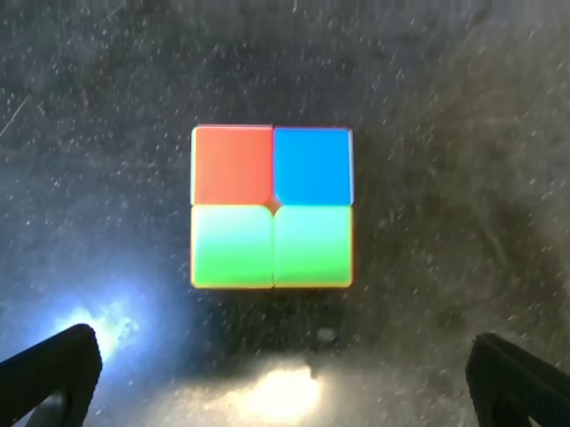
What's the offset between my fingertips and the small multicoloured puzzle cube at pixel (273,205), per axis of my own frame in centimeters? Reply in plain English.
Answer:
0.4cm to the left, 2.0cm up and 3.4cm forward to get there.
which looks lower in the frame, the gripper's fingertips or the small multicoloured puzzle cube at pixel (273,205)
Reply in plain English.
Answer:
The gripper's fingertips are lower in the frame.
